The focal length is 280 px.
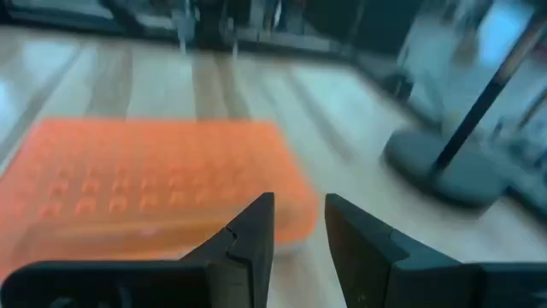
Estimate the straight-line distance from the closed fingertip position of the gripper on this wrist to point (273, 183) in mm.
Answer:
104

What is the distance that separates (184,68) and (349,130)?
1.000 ft

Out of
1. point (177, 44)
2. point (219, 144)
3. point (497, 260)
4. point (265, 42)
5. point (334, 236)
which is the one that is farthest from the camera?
point (265, 42)

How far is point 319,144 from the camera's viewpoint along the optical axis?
0.392 metres

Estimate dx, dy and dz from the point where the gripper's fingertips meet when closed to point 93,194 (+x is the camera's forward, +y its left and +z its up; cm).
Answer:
(6.0, 12.1, -0.5)

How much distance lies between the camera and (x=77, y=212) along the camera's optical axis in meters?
0.158

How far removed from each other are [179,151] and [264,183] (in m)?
0.071

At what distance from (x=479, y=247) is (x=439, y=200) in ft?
0.204

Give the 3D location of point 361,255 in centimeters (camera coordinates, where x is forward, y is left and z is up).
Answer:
(7.3, -2.3, -2.6)

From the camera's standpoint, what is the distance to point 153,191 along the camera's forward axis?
7.14 inches

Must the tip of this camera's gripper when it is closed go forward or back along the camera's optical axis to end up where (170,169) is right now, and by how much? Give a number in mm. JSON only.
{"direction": "forward", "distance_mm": 90}

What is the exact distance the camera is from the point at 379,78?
2.072ft

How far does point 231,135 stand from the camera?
24.4cm

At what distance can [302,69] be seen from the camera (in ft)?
2.020

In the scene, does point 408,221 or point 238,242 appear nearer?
point 238,242

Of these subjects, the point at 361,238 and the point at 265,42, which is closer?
the point at 361,238

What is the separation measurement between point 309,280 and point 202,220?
10.8 cm

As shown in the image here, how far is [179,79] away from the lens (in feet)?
1.487

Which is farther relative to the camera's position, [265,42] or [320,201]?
[265,42]

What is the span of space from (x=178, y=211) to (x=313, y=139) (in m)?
0.257

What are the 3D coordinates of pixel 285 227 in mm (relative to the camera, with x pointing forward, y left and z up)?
(203, -9, -51)

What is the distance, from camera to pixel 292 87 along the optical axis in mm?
524

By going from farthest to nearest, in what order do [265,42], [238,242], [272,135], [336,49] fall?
[336,49] > [265,42] > [272,135] > [238,242]

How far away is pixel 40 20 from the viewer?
0.489m

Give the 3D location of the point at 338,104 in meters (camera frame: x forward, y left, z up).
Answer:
(0.509, -0.116, 0.094)

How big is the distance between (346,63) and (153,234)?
2.193 ft

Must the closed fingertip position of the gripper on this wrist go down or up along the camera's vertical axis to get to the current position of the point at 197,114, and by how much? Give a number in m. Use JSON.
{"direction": "up", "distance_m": 0.077}
